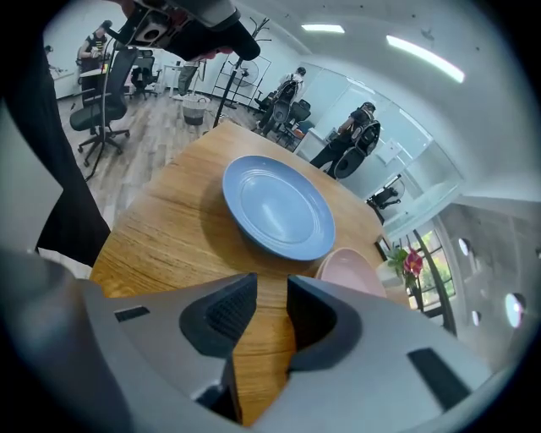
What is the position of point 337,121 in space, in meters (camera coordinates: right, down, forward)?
(1.585, -2.249, 2.456)

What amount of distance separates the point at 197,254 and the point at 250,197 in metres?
0.131

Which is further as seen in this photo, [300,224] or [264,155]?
[264,155]

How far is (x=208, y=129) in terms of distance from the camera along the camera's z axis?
5.687 ft

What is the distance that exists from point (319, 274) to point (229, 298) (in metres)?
0.139

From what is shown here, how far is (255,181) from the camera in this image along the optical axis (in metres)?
0.257

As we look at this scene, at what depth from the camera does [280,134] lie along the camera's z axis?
10.589 ft

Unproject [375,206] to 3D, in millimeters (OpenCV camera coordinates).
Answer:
(3387, -275, 3482)

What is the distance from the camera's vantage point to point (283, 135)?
3140 millimetres

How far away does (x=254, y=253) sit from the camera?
17.6 centimetres

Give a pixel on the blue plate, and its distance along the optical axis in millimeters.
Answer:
(278, 208), 248 millimeters

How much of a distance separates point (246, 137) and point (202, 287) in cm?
43.9

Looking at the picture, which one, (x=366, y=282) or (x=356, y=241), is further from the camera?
(x=356, y=241)

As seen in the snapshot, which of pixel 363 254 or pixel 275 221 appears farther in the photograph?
pixel 363 254

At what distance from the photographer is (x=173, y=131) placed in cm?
133.0

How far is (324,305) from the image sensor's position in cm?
6.2

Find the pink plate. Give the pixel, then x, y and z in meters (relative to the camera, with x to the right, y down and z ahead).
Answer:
[351, 270], at (0.170, 0.117, 0.235)

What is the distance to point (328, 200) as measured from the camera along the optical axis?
0.405 m

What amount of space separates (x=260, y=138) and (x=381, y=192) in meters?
4.334
